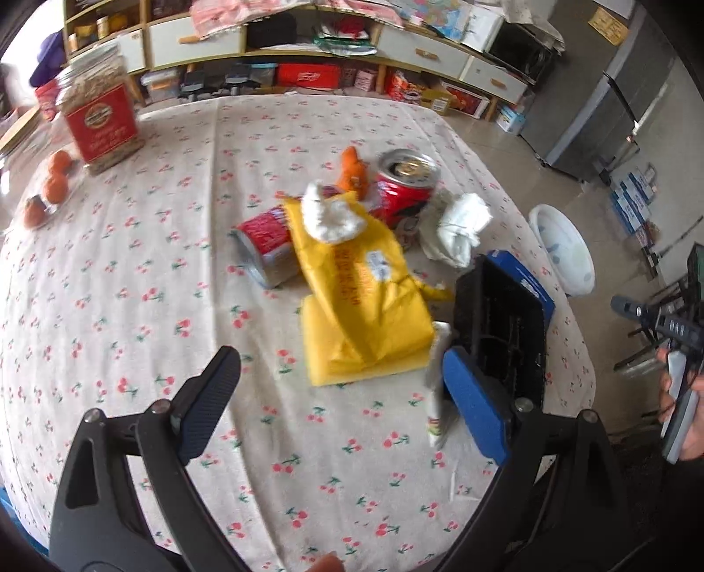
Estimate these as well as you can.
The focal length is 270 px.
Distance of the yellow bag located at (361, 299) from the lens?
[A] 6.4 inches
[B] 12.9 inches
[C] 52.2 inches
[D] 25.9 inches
A

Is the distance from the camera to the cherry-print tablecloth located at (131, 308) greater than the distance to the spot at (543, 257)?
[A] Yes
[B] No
B

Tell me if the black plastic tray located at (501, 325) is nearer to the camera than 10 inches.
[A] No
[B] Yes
B

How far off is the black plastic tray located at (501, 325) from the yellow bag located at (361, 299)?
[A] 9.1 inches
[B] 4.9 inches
B

